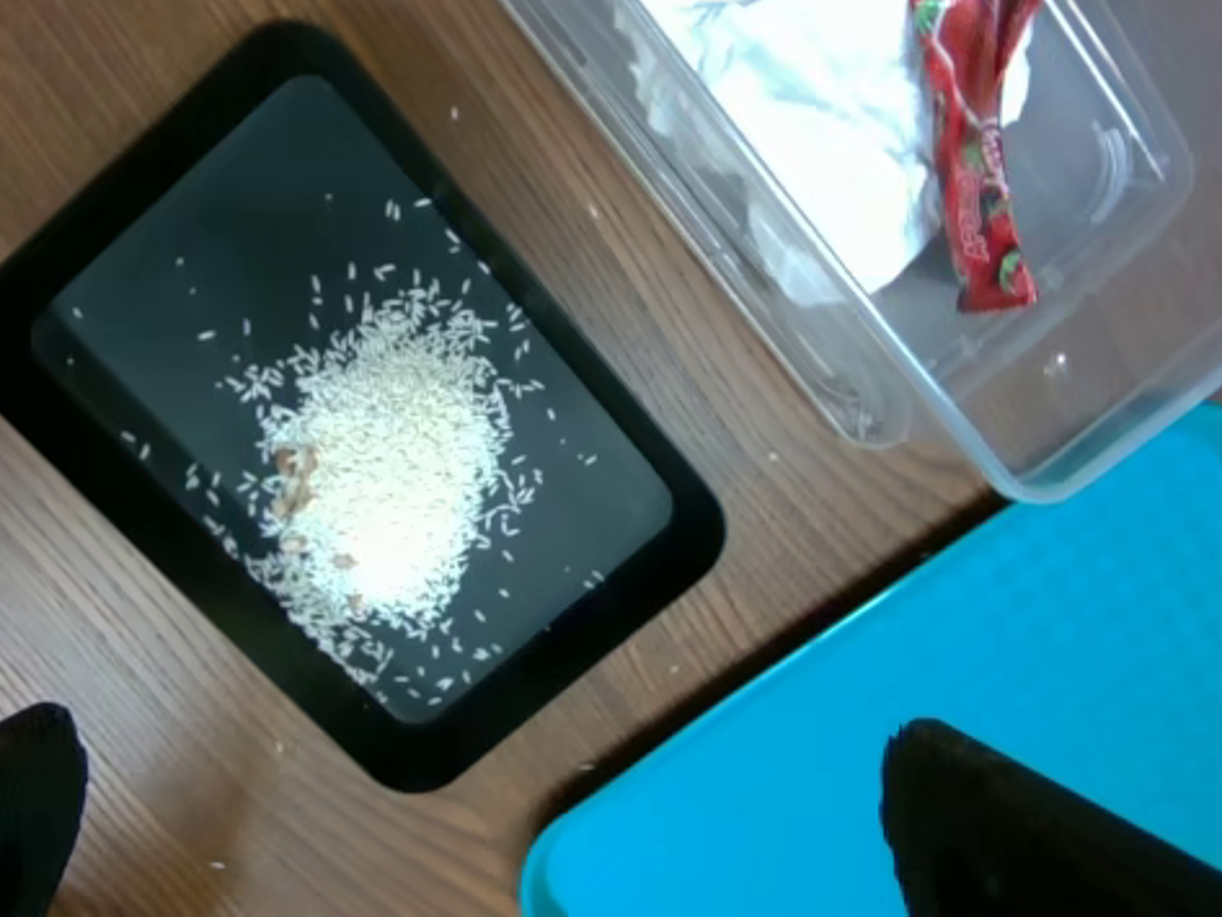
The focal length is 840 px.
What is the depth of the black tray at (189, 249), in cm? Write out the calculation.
True span ≈ 29.6 cm
Opposite edges: (111, 165), (578, 672)
Span in pixels = √((578 − 111)² + (672 − 165)²) = 689 px
Distance from the camera = focal length × true span ÷ span in pixels = 840 × 29.6 ÷ 689 = 36.1 cm
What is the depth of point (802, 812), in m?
0.418
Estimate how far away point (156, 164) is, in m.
0.337
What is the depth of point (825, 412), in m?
0.374
